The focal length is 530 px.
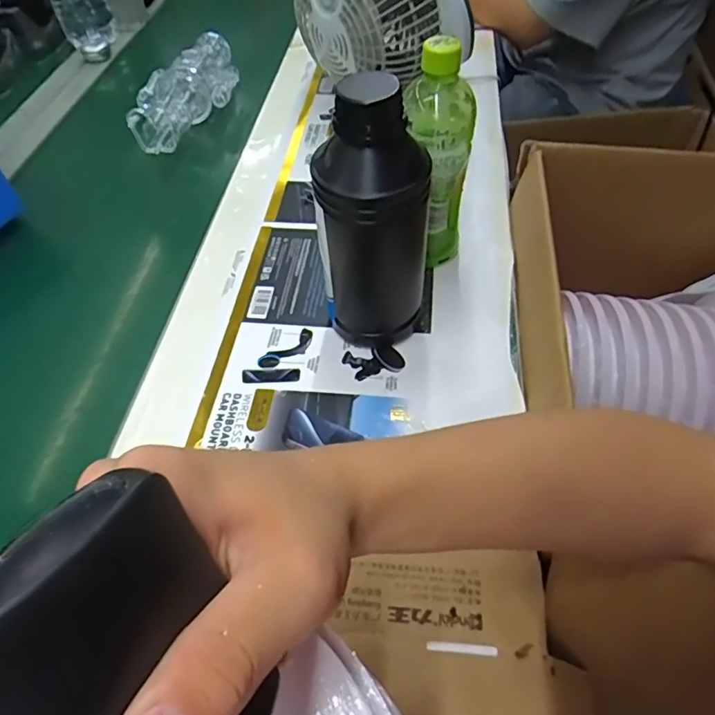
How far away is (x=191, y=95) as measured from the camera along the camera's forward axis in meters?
0.725

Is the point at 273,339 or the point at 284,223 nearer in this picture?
the point at 273,339

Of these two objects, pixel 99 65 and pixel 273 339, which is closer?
pixel 273 339

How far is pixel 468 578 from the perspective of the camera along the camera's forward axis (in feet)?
1.183

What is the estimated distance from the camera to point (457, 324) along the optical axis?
50.5 centimetres

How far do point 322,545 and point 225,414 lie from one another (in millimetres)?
309

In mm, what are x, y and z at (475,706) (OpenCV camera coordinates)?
(72, 214, 324)

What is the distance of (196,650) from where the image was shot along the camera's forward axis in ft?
0.414

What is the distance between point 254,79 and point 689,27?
106.0cm

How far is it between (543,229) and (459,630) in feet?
1.153

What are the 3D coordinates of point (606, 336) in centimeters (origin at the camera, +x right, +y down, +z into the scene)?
(22.9, -1.9, 48.6)

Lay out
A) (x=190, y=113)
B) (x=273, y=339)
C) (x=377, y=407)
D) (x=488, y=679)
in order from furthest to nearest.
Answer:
(x=190, y=113) > (x=273, y=339) > (x=377, y=407) > (x=488, y=679)

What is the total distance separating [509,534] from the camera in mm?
261

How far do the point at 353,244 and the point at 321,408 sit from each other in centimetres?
14.1

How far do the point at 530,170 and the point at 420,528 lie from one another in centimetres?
45.8

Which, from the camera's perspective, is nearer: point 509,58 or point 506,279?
point 506,279

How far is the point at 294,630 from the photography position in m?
0.141

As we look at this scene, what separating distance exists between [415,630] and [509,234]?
1.337 feet

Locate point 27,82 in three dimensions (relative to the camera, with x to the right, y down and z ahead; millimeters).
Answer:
(-552, -460, 883)

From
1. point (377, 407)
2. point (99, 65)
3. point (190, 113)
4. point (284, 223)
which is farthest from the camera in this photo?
point (99, 65)

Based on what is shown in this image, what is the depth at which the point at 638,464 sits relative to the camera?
0.281 m

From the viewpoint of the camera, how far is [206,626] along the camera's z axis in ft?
0.427

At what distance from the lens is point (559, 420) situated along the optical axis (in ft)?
0.927
